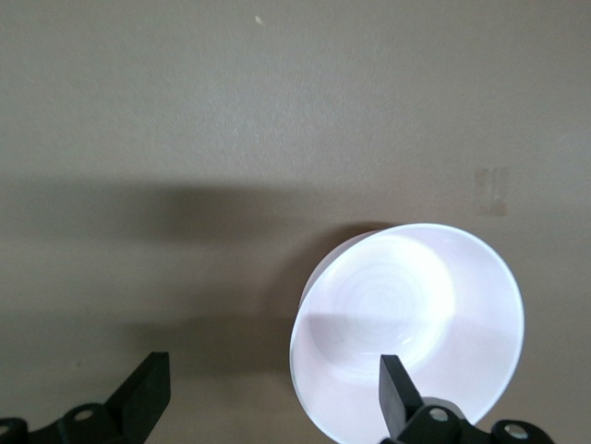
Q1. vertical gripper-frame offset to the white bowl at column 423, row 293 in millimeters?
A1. Move 17 millimetres up.

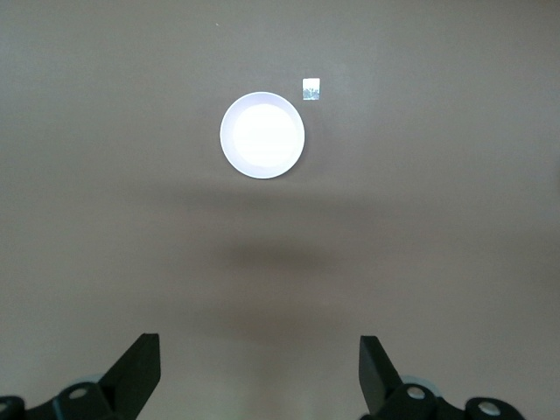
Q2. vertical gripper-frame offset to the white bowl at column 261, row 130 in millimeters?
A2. Move 156 millimetres up.

